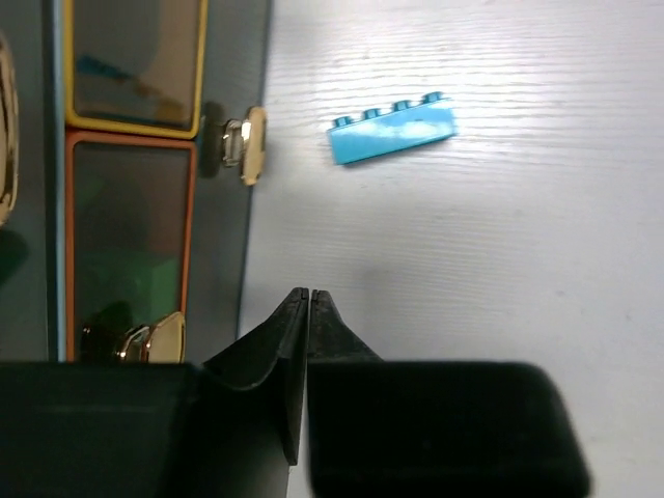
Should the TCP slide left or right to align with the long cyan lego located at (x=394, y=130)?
Right!
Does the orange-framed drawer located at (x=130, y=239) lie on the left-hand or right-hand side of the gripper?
The orange-framed drawer located at (x=130, y=239)? left.
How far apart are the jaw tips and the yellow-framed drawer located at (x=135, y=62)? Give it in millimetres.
94 mm, roughly.
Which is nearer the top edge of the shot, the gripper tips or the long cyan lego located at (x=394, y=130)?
The long cyan lego located at (x=394, y=130) is closer to the top edge than the gripper tips.
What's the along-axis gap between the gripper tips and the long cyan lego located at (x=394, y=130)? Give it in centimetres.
9.9 cm ahead.
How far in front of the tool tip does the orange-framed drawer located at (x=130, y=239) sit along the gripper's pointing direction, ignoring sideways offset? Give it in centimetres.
0.7 cm or so.
